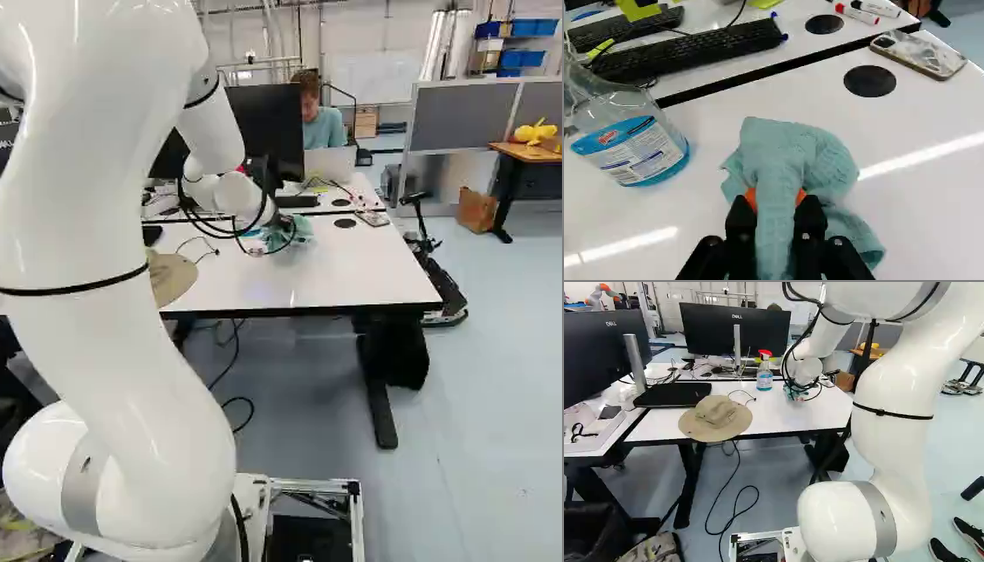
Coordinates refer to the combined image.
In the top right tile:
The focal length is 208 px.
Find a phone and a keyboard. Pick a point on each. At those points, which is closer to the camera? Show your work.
Phone: at (920, 55), depth ≈ 38.3 cm
Keyboard: at (688, 43), depth ≈ 46.6 cm
Depths: 38.3 < 46.6
Answer: phone
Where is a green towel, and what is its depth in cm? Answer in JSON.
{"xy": [787, 156], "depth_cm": 14.7}
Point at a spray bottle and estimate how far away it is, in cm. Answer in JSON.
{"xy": [627, 115], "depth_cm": 22.8}
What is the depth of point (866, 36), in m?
0.446
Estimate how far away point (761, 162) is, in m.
0.143
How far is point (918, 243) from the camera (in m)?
0.228
